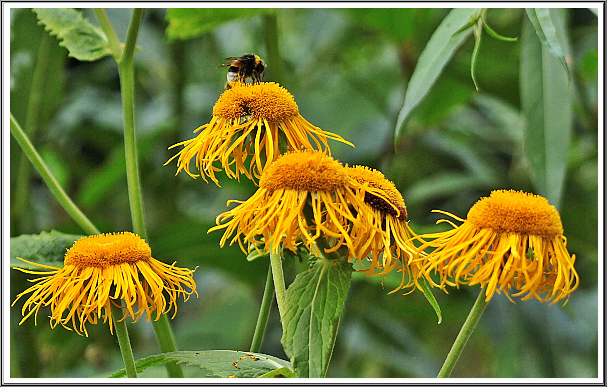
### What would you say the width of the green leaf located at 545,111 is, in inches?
About 1.0 inches, judging by the image.

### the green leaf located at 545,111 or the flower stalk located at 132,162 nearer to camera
The flower stalk is the nearer one.

